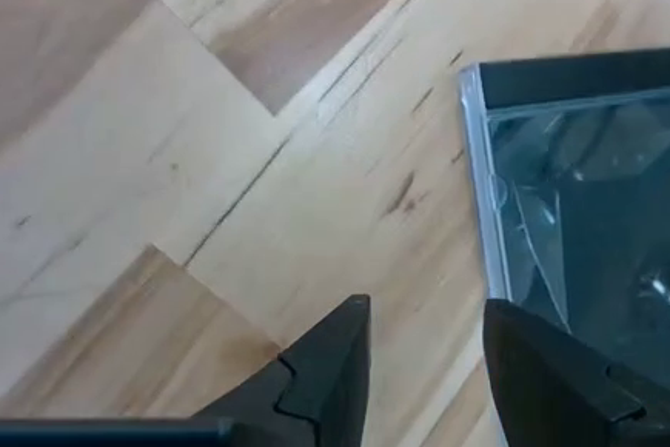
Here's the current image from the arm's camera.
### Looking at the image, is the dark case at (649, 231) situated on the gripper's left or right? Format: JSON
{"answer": "right"}

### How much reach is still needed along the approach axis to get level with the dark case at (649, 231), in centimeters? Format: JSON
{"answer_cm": 6}

